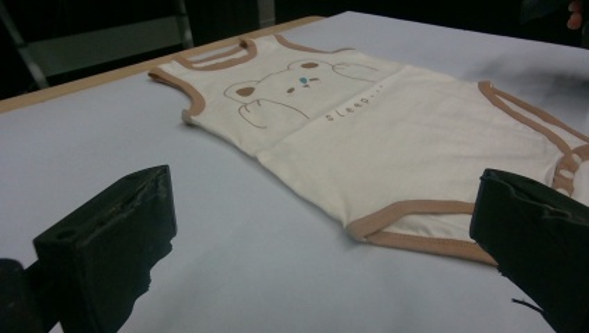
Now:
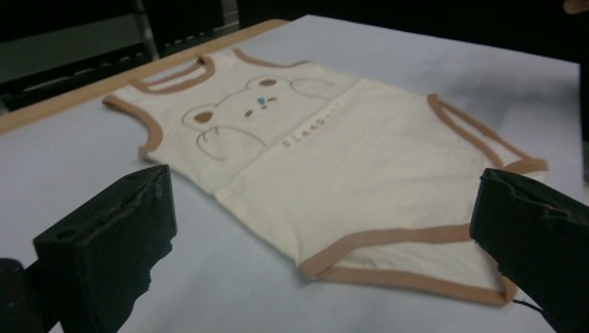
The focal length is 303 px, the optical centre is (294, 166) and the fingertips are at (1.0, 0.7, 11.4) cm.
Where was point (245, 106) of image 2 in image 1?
[287, 83]
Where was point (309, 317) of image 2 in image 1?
[357, 277]
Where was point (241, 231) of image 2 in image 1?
[284, 191]
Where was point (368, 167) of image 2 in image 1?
[418, 142]
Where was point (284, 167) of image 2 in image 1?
[328, 137]
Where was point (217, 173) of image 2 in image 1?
[259, 139]
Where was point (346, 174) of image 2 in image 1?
[394, 147]
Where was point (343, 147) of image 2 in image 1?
[390, 124]
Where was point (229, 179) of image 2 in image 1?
[272, 145]
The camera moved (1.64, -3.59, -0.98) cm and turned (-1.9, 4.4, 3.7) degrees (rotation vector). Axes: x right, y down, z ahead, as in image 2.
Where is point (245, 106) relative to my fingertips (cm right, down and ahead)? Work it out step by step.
In image 1: (287, 83)
Lens distortion: small
Without the rotation = (287, 83) rotated by (1.9, -4.4, -3.7) degrees = (258, 73)
Disparity in y = 73 - 106 = -33 px
Pixels from centre = 73 - 166 = -93 px
Depth = (focal length × move down - pixels from centre × move ahead) / disparity = (303 × (-3.59) - (-93) × (-0.98)) / (-33) = (-1087.77 - 91.14) / (-33) = -1178.91 / (-33) = 35.7 cm
Right of the camera ≈ -5.9 cm
Down from the camera ≈ -7.2 cm
From the fingertips = (right, down, depth) - fingertips = (-5.9, -7.2, 35.7) - (1.0, 0.7, 11.4) = (-6.9, -7.9, 24.3) cm
If I closed now, would that point be between the fingertips? no
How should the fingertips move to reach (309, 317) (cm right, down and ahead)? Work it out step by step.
In image 1: (357, 277)
Lens distortion: small
Without the rotation = (357, 277) rotated by (1.9, -4.4, -3.7) degrees = (339, 261)
Disparity in y = 261 - 317 = -56 px
Pixels from centre = 261 - 166 = 95 px
Depth = (focal length × move down - pixels from centre × move ahead) / disparity = (303 × (-3.59) - 95 × (-0.98)) / (-56) = (-1087.77 - (-93.1)) / (-56) = -994.67 / (-56) = 17.8 cm
Right of the camera = (x - centre x) × depth / focal length = (309 - 294) × 17.8 / 303 = 0.9 cm
Down from the camera = (y - centre y) × depth / focal length = (317 - 166) × 17.8 / 303 = 8.9 cm
From the fingertips = (right, down, depth) - fingertips = (0.9, 8.9, 17.8) - (1.0, 0.7, 11.4) = (-0.1, 8.2, 6.4) cm
If I closed now, would that point be between the fingertips? no
